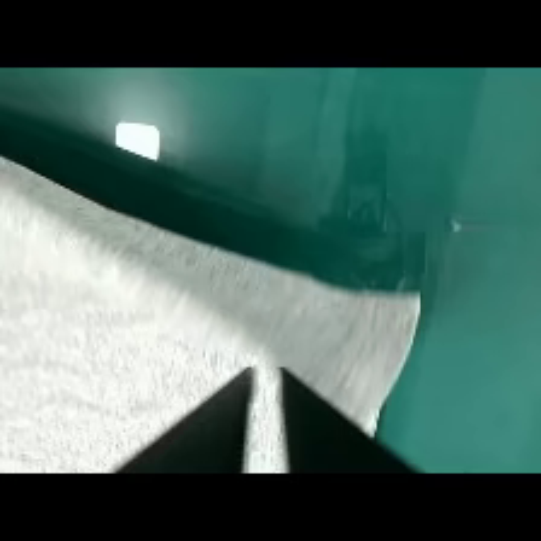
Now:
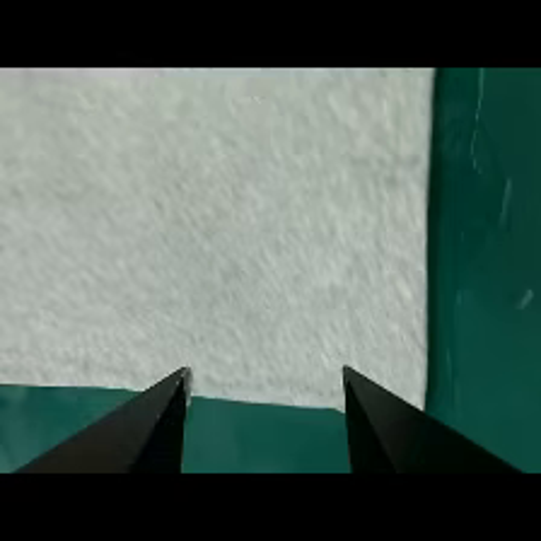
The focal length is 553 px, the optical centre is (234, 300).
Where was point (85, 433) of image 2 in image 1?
on the gripper
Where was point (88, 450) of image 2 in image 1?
on the gripper
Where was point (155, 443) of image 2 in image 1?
on the gripper
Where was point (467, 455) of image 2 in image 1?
on the gripper
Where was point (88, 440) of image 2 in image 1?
on the gripper
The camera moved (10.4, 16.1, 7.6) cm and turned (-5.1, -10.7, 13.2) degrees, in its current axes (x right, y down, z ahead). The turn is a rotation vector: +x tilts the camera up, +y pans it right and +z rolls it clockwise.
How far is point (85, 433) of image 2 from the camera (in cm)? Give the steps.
In image 1: it moves with the camera, so can't triangulate
Estimated depth ≈ 11.9 cm
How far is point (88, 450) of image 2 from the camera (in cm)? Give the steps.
In image 1: it moves with the camera, so can't triangulate
Estimated depth ≈ 11.0 cm
